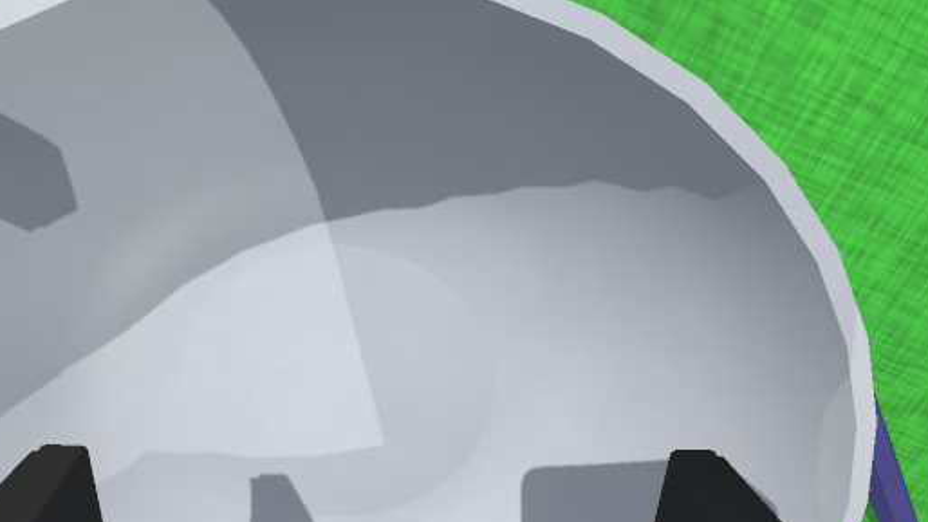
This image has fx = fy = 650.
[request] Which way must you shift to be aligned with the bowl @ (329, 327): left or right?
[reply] Left
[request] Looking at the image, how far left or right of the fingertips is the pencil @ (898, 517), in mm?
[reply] 129 millimetres to the right
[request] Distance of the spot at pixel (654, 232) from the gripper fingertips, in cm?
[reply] 6.5 centimetres
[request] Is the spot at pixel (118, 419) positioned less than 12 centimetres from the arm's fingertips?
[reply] Yep
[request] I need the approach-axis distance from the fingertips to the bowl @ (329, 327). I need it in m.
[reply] 0.050 metres
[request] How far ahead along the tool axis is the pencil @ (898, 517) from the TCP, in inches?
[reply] 1.8 inches
